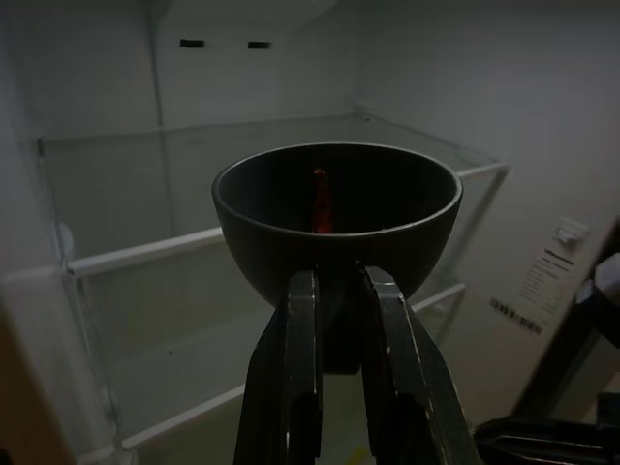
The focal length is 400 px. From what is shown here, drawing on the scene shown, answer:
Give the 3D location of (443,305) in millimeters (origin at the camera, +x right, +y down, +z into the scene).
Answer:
(184, 106, 549)

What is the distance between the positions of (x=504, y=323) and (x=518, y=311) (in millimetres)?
27

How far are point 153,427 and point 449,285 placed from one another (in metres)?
0.396

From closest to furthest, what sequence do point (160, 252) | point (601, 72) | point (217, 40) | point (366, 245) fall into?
point (366, 245) < point (160, 252) < point (601, 72) < point (217, 40)

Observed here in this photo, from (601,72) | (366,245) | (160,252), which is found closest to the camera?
(366,245)

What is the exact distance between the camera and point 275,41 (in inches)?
19.40

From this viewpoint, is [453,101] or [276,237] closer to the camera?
[276,237]

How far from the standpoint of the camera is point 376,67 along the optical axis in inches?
21.83

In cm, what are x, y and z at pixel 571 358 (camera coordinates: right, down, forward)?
(28.9, 14.4, 43.4)

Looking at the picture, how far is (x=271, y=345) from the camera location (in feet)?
0.252

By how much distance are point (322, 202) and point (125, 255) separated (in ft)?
0.443

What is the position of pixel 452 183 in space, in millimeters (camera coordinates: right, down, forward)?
(51, -17, 141)

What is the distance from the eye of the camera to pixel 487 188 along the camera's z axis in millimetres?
460

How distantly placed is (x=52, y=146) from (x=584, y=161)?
1.755 feet

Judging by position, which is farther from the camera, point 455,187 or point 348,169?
point 348,169

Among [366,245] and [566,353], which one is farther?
[566,353]

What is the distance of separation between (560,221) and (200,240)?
36.2 cm

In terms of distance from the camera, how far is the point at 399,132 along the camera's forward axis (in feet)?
1.800

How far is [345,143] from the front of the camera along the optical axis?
0.592ft

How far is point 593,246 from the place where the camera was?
1.266 feet

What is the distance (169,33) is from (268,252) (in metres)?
0.406

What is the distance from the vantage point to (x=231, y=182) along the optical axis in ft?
0.513

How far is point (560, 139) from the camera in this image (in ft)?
1.265
